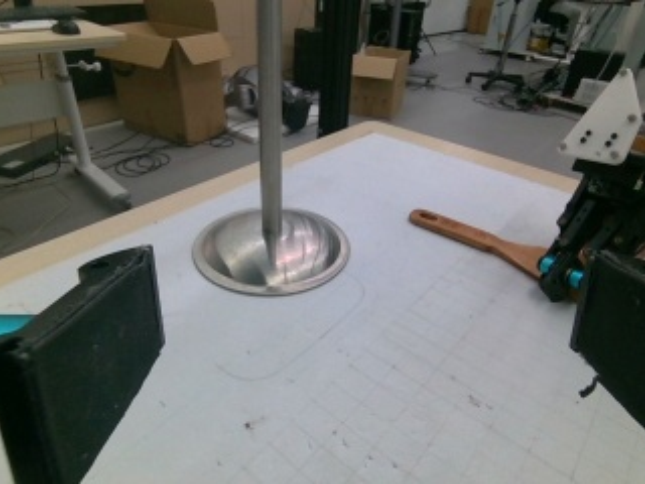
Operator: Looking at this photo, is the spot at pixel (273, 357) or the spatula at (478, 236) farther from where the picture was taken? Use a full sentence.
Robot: Of the spot at pixel (273, 357) and the spatula at (478, 236), the one with the larger depth is the spatula at (478, 236).
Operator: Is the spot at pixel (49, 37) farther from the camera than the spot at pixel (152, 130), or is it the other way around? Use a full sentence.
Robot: Of the spot at pixel (49, 37) and the spot at pixel (152, 130), the camera is farther from the spot at pixel (152, 130).
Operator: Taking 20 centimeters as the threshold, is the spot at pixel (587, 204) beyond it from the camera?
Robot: Yes.
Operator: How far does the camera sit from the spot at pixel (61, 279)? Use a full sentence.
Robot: The z-distance from the camera to the spot at pixel (61, 279) is 37.3 centimeters.
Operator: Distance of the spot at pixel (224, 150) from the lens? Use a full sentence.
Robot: The spot at pixel (224, 150) is at a depth of 229.0 centimeters.
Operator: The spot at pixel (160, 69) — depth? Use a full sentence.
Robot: From the lens, the spot at pixel (160, 69) is about 215.3 centimeters away.
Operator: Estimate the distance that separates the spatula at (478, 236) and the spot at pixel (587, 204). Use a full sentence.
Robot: The straight-line distance between the spatula at (478, 236) and the spot at pixel (587, 204) is 10.0 centimeters.
